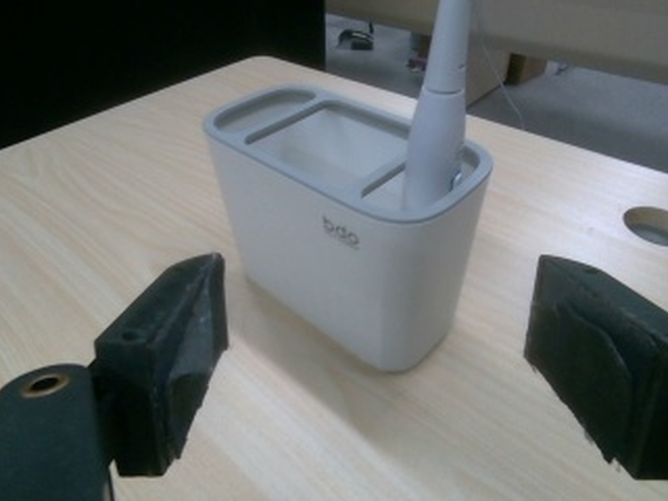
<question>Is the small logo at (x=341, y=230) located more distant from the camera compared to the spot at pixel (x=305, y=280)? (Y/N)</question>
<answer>N</answer>
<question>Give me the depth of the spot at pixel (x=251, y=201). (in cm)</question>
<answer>~24.4 centimeters</answer>
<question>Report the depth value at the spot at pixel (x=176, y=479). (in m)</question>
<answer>~0.216 meters</answer>
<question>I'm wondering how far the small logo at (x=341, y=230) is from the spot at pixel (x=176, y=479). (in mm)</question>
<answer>~143 millimeters</answer>
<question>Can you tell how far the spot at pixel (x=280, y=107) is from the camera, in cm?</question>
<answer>~28.0 centimeters</answer>
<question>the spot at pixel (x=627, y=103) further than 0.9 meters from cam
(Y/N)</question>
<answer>Y</answer>
